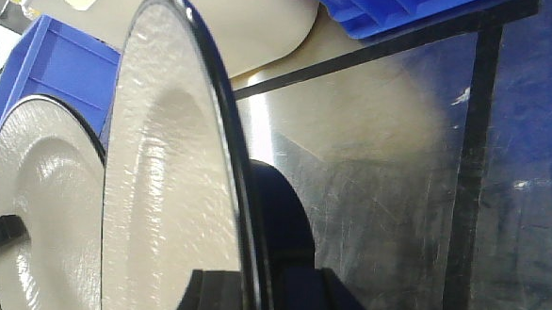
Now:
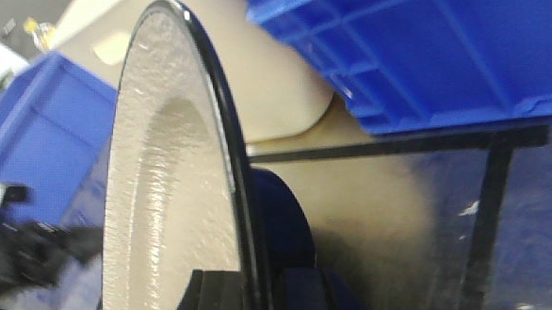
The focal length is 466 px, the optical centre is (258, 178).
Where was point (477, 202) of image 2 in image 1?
[469, 87]
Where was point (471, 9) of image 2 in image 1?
out of view
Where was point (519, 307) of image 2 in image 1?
[516, 185]
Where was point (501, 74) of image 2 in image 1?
out of view
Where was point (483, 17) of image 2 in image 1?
out of view
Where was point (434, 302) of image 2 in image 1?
[432, 196]
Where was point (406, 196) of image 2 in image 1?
[398, 96]
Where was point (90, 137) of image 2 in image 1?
[93, 98]
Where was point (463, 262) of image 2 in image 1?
[459, 151]
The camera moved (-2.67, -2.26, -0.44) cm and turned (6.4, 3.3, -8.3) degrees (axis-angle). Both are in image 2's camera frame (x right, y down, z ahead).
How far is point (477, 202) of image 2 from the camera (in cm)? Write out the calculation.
Match in image 1: (469, 87)
Lens distortion: small
Corrected for the turn = (469, 87) rotated by (-6.4, -3.3, 8.3) degrees = (442, 170)
Shift in x = 442 − 477 = -35 px
Pixels from centre = 442 − 258 = 184 px
Depth = (focal length × move right − pixels from centre × move ahead) ÷ shift = (466 × (-2.67) − 184 × (-0.44)) ÷ (-35) = (-1244.22 − (-80.96)) ÷ (-35) = -1163.26 ÷ (-35) = 33.2 cm
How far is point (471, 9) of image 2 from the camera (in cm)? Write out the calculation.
Match in image 1: out of view, so can't triangulate
Depth ≈ 28.7 cm
